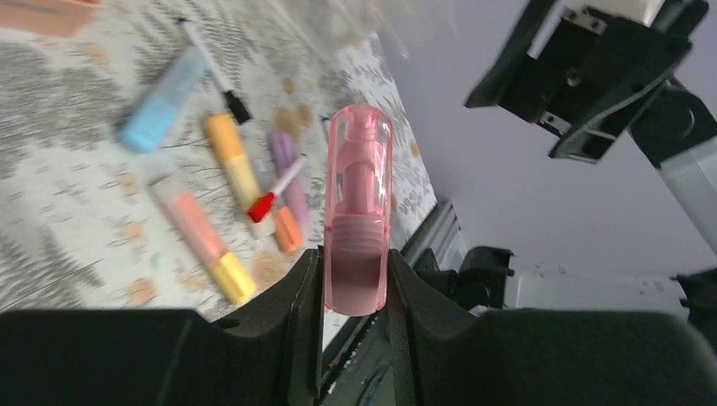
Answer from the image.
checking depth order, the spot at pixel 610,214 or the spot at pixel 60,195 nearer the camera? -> The spot at pixel 60,195
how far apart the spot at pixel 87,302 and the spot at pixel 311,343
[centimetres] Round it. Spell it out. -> Twenty-one centimetres
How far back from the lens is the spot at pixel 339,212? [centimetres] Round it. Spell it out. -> Thirteen centimetres
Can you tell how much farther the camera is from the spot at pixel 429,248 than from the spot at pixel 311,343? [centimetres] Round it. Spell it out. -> Fifty-eight centimetres
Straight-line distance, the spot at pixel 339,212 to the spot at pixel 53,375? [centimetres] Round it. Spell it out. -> Ten centimetres
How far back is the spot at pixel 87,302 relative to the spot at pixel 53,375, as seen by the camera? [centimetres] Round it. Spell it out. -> Nineteen centimetres
